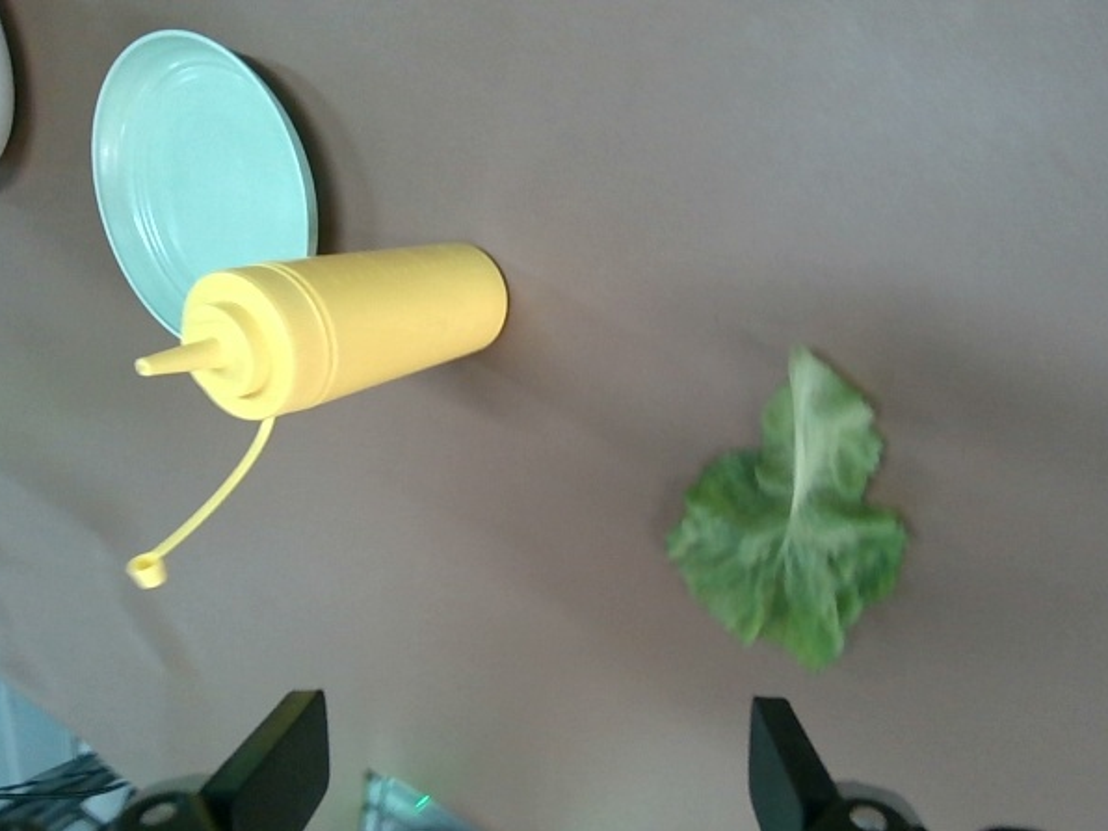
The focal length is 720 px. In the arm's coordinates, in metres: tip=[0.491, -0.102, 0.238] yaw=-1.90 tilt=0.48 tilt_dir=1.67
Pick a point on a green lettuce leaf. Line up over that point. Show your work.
Green lettuce leaf: pixel (778, 543)
Going straight down, the gripper lands at: (765, 435)
Gap right in the image ≈ 0.012 m
Gap up in the image ≈ -0.054 m
Image right, in the arm's axes = (cos(yaw), sin(yaw)) = (cos(-1.90), sin(-1.90)) = (-0.323, -0.946)
Image up, in the arm's axes = (-sin(yaw), cos(yaw)) = (0.946, -0.323)
Move = gap right × image right + gap up × image up = 0.012 × (-0.323, -0.946) + (-0.054) × (0.946, -0.323) = (-0.055, 0.006) m
Target = tip + move = (0.491, -0.102) + (-0.055, 0.006) = (0.436, -0.096) m
Length of the move = √((-0.055)² + 0.006²) = 0.055 m
Lined up to begin with (within 0.02 m)? 0.055 ≥ 0.02, so no
